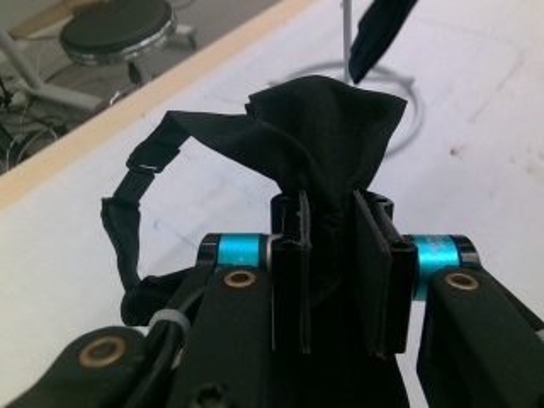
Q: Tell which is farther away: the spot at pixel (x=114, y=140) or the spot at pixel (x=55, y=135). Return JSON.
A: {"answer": "spot at pixel (x=55, y=135)"}
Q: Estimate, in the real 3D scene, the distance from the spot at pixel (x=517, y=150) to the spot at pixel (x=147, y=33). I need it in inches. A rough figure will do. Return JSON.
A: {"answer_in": 38}
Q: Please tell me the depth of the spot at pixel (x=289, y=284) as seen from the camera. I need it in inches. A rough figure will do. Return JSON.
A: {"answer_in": 3}
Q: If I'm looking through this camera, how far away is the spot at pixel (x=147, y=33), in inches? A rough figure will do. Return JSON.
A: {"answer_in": 38}
